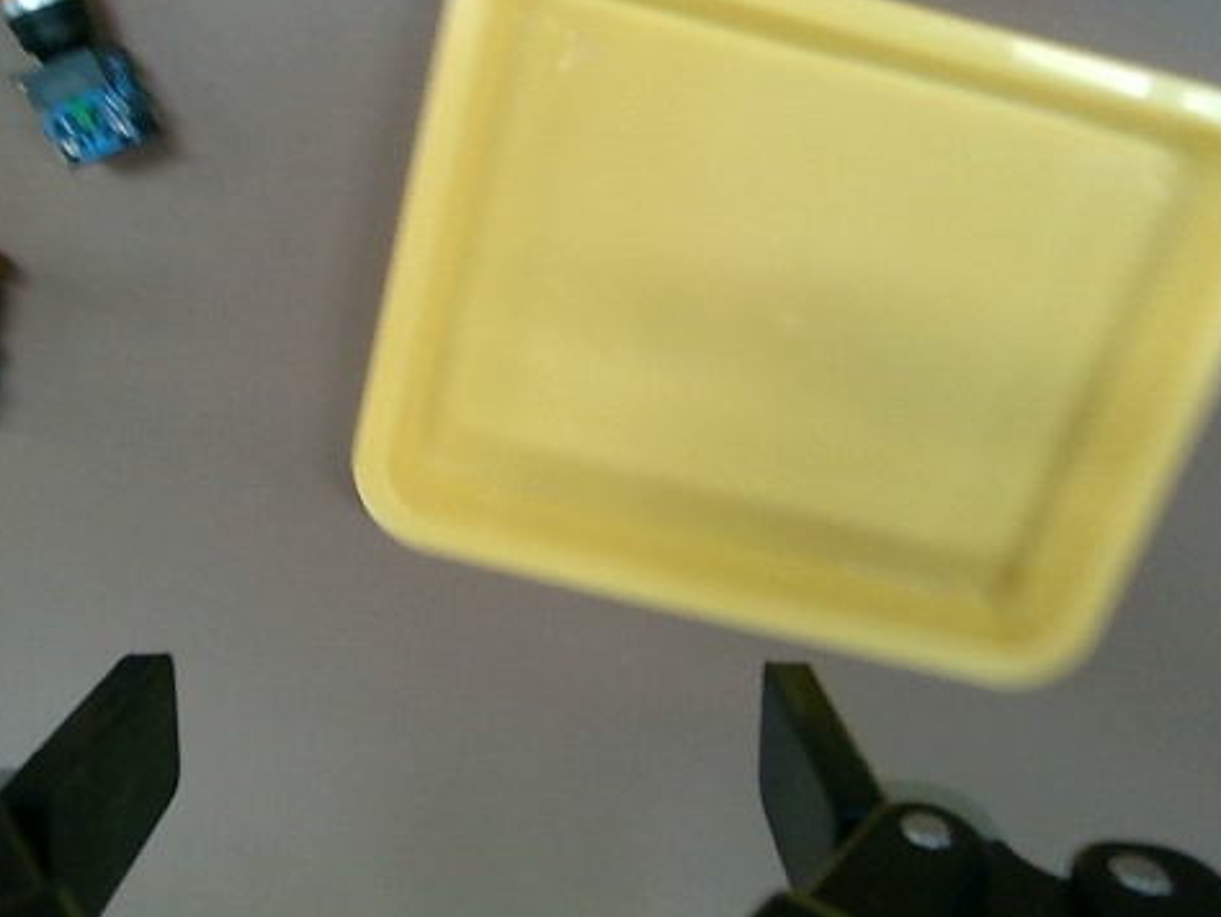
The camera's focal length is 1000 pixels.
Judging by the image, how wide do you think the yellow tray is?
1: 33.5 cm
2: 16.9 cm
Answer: 1
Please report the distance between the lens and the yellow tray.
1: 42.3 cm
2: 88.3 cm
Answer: 1
